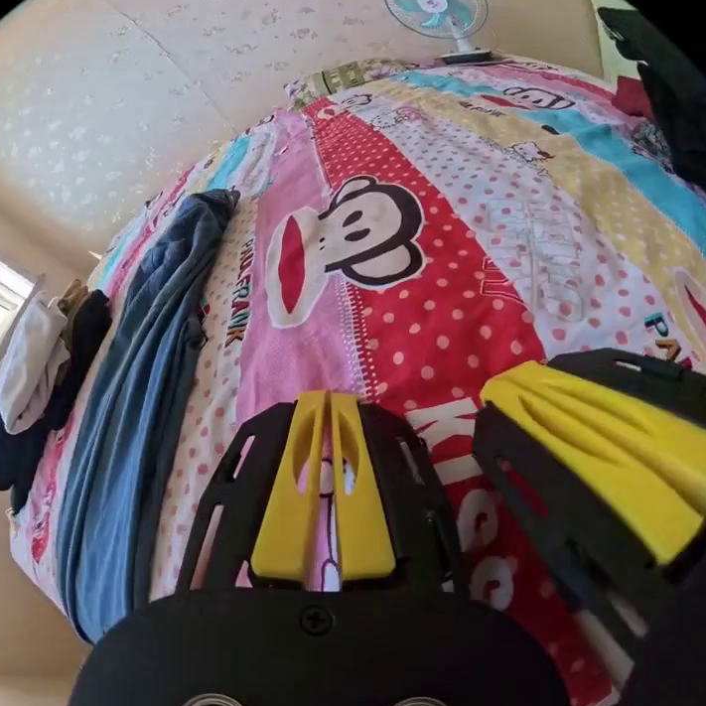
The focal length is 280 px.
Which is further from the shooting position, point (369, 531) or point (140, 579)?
point (140, 579)

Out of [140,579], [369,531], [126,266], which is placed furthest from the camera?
[126,266]

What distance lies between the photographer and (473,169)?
25.2cm

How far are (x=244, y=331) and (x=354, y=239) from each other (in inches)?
5.14

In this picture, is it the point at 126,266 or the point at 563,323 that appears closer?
the point at 563,323

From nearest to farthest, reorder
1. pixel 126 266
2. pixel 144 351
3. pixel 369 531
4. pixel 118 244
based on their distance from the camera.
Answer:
pixel 369 531
pixel 144 351
pixel 126 266
pixel 118 244

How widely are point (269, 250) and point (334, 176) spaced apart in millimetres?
150

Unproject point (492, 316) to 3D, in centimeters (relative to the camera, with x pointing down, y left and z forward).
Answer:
(-2.4, -8.2, 15.7)

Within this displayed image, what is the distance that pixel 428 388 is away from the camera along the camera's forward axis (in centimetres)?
14.5

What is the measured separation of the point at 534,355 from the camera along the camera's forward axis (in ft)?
0.43

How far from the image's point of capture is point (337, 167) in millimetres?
359

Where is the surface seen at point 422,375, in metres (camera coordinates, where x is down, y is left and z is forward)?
(0.012, -0.038, 0.151)

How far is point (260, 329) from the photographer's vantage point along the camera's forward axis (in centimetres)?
23.6

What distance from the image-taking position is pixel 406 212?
24.3cm

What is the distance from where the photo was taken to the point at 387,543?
0.06 meters

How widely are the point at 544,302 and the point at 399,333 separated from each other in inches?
3.65

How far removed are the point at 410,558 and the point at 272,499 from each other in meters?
0.04

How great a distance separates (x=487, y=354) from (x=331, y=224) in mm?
217

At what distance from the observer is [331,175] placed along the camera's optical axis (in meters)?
0.35

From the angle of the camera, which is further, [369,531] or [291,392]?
[291,392]

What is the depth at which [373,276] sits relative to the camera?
0.21m

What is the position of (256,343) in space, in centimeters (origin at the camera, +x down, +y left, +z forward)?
(-1.0, 8.1, 22.8)

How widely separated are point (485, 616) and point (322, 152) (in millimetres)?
555
